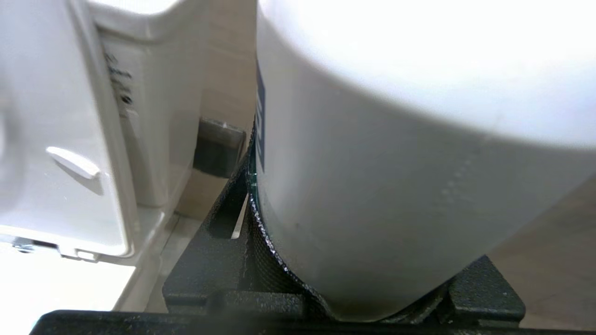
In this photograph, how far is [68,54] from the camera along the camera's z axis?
21.9cm

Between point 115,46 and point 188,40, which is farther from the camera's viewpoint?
point 188,40

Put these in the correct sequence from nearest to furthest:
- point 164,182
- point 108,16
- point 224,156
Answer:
1. point 108,16
2. point 164,182
3. point 224,156

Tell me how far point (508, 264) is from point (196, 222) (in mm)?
955

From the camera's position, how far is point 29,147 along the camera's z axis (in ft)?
0.902

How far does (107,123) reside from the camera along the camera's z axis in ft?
0.864

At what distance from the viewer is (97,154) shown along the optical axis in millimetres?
280

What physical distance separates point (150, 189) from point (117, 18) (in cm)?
23.3

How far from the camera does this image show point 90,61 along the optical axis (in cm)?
22.7

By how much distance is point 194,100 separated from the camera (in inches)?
17.13

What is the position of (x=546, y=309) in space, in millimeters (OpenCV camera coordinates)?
(886, 502, 1054)

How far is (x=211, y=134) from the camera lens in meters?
0.553

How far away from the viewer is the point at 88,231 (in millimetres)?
352

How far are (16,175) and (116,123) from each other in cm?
12.9

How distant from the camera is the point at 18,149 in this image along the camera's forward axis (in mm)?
275

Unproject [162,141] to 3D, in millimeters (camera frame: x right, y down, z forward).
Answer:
(-161, -32, 353)

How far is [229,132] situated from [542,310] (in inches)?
49.33

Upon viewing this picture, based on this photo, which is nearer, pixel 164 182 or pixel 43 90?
pixel 43 90

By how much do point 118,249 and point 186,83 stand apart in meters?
0.225

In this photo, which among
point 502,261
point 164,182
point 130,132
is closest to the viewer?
point 130,132

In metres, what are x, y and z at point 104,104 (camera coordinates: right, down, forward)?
(-0.166, -0.055, 0.254)

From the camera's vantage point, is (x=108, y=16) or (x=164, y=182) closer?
(x=108, y=16)

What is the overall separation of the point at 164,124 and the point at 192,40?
0.323 feet
